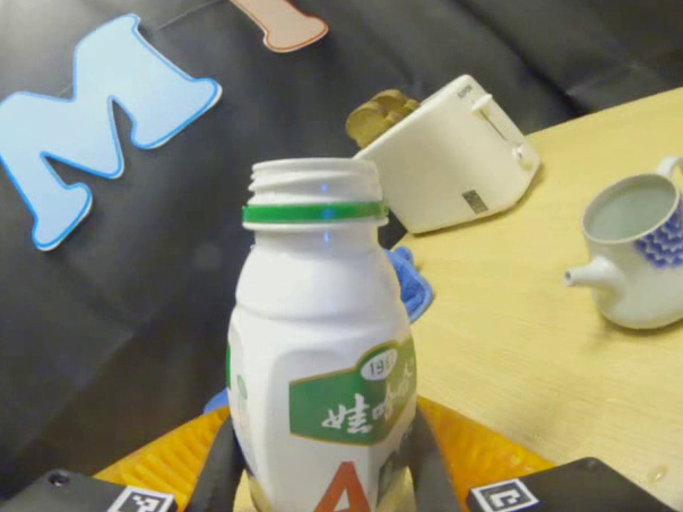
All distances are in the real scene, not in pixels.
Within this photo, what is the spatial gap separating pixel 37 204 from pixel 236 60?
1.275ft

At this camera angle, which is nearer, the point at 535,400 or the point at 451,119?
the point at 535,400

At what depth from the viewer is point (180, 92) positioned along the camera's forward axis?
1.455ft

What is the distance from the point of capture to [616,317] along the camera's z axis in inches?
6.98

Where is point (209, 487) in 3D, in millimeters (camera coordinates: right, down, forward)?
(-33, 70, 73)

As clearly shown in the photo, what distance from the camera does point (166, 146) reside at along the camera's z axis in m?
0.44

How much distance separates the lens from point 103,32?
15.14 inches

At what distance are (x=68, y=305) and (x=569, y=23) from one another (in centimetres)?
98.1

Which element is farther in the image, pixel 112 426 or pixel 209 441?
pixel 112 426

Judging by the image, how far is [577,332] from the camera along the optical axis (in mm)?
221

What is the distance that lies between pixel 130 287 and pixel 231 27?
49.1 centimetres

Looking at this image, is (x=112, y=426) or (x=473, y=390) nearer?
(x=473, y=390)

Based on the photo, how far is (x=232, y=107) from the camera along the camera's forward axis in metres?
0.48

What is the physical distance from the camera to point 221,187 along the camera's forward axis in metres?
0.48

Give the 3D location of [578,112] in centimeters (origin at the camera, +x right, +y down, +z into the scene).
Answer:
(49.1, -32.5, 57.4)

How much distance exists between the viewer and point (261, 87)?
0.50 metres

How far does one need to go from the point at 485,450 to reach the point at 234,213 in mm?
463

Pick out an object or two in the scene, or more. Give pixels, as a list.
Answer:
- capless white plastic water bottle (320,363)
- open white-and-blue china teapot (648,252)
